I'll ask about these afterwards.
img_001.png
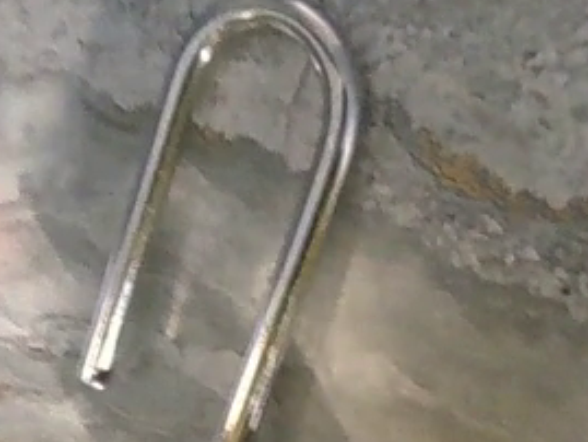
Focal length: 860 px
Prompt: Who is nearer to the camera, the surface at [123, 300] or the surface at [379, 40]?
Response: surface at [379, 40]

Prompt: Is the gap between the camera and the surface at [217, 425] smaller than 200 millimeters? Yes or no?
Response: Yes.

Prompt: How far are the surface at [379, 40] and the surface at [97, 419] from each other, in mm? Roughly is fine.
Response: 66

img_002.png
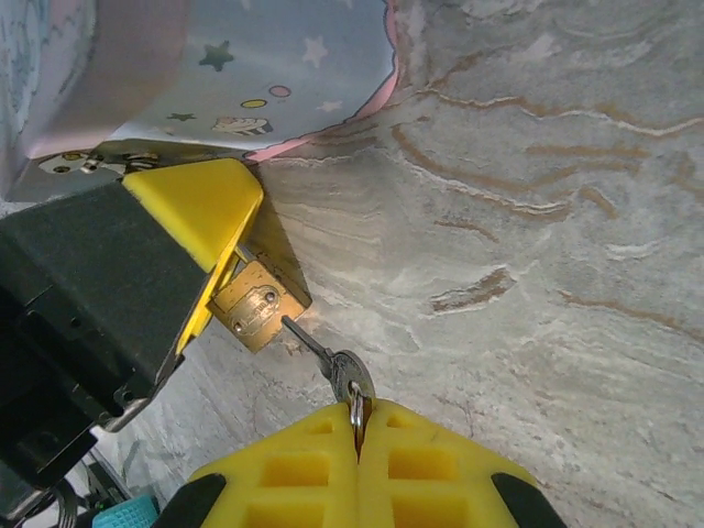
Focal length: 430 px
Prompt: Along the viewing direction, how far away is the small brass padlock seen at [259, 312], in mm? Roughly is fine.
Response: 152

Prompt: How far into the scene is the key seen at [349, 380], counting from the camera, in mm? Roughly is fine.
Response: 92

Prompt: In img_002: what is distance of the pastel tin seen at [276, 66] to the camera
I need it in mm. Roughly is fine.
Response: 91

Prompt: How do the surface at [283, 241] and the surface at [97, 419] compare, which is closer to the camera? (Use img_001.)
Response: surface at [283, 241]

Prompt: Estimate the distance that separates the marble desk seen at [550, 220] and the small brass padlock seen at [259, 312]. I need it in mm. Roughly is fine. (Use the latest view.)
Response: 100

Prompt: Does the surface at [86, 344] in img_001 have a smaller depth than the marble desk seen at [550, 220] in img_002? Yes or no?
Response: No.

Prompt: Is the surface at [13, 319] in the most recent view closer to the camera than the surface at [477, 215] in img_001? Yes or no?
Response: No.

